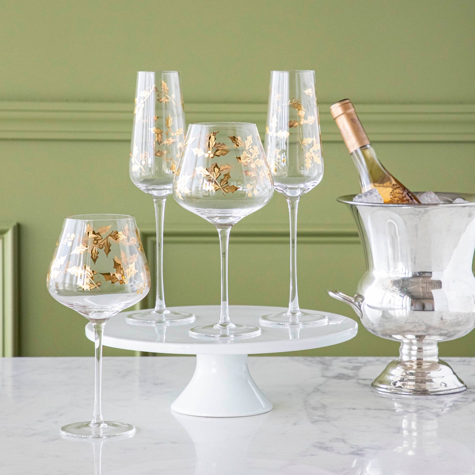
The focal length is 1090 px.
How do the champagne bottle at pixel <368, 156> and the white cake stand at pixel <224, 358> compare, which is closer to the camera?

the white cake stand

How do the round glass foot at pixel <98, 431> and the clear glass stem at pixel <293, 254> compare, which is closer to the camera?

the round glass foot

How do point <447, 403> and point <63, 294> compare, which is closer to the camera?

point <63, 294>

